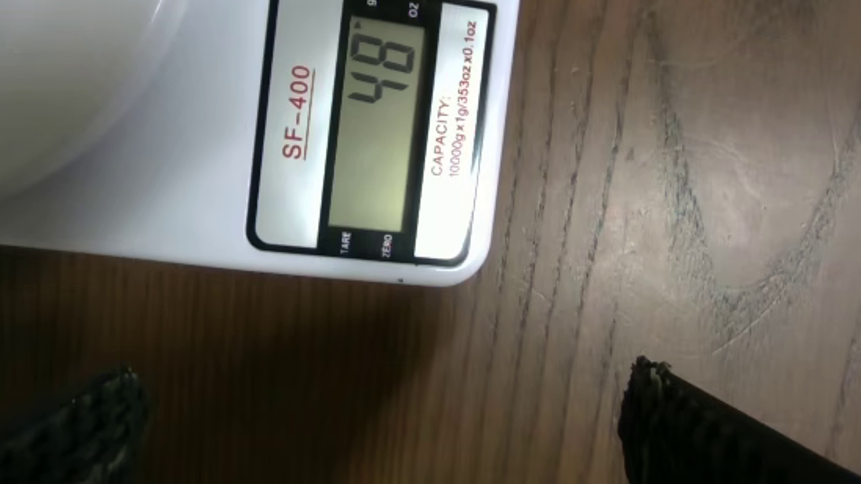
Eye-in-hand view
Input: Relative to my gripper, is the scale at column 199, row 99 on the left or the right? Answer in a sentence.
Output: From the hand's current position, the scale at column 199, row 99 is to the left.
Input: How far is the scale at column 199, row 99 beyond where the jaws currently end, along the gripper axis? Answer in centimeters. Answer in a sentence.
Output: Measured along the approach axis, the fingertips are short of the scale at column 199, row 99 by 4.9 centimeters.
